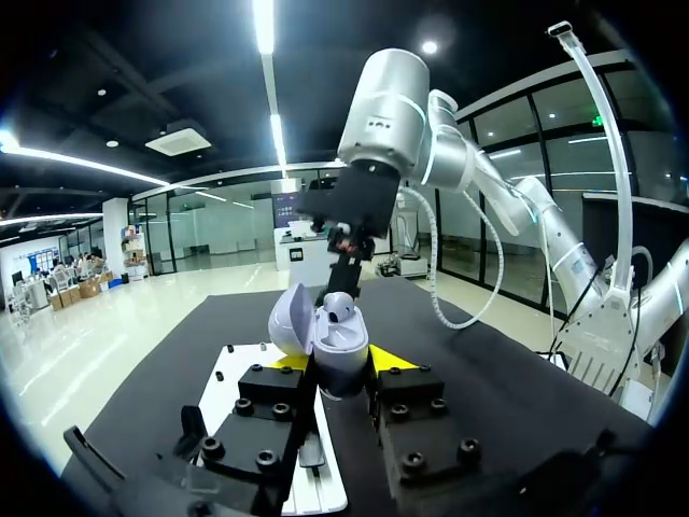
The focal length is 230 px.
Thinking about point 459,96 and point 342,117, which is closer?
point 459,96

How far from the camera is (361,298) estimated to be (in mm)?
594

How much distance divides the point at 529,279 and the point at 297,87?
3.477 meters

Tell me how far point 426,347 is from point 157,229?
20.154ft

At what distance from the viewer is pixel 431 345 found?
33.8 centimetres

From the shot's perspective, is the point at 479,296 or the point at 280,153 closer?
the point at 479,296

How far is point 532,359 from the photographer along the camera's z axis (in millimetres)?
234

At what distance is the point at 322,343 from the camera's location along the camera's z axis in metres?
0.099

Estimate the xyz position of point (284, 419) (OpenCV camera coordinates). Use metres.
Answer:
(-0.022, 0.054, 0.063)

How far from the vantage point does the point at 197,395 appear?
0.216m

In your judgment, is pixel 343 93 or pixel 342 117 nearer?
pixel 343 93

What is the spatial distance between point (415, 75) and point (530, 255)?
259.3 centimetres

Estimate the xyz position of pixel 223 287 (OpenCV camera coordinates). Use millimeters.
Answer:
(-1884, 371, 3058)

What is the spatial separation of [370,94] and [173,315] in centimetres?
281.6

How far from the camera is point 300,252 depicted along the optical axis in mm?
2291

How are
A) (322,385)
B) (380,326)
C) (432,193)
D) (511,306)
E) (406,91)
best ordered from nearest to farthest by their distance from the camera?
(322,385) → (406,91) → (380,326) → (511,306) → (432,193)

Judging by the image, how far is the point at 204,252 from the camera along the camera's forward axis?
176.58 inches

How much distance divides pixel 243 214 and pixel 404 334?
16.335 ft

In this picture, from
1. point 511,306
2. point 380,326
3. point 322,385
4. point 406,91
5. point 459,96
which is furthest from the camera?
point 459,96

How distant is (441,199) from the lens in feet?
10.811

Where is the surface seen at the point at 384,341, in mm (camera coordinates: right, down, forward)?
(63, 136, 368)

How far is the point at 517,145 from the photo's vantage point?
188.0 cm

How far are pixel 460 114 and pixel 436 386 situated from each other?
11.711 ft
